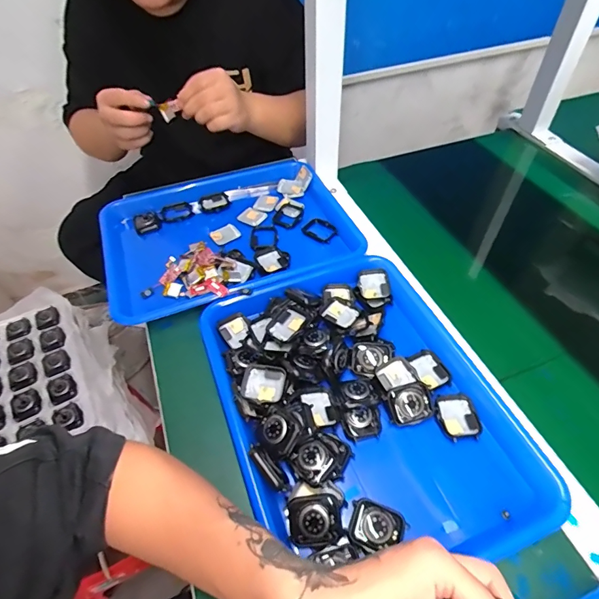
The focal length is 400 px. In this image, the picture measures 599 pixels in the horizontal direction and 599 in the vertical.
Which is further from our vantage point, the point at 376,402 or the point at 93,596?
the point at 93,596

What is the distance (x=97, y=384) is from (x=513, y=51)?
1516 mm

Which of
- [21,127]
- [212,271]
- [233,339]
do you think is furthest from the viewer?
[21,127]

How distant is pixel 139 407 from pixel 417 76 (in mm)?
1204

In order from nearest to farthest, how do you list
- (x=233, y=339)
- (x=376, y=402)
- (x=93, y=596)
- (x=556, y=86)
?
(x=376, y=402), (x=233, y=339), (x=556, y=86), (x=93, y=596)

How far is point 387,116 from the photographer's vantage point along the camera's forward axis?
1.30 m

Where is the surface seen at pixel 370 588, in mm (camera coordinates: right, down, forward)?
(40, 163, 225)

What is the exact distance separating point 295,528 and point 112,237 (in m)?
0.45

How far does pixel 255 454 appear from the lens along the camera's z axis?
34.5 centimetres

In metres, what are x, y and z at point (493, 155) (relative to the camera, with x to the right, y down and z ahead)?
(0.377, -0.280, 0.774)

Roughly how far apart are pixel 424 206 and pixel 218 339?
57.5 cm

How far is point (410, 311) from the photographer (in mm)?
472

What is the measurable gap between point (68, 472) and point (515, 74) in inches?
64.56

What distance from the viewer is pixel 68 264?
1.29 m

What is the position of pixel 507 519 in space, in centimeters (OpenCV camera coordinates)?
(17.4, 18.5, 33.5)

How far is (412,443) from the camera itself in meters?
0.38

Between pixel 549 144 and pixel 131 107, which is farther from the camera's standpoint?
pixel 549 144

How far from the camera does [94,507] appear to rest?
0.995 feet

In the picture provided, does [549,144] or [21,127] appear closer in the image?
[549,144]

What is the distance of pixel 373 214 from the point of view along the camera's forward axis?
0.82 meters

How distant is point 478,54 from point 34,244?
147.6 cm

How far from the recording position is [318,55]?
1.698 feet

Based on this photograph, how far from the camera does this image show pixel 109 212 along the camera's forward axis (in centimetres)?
57.7
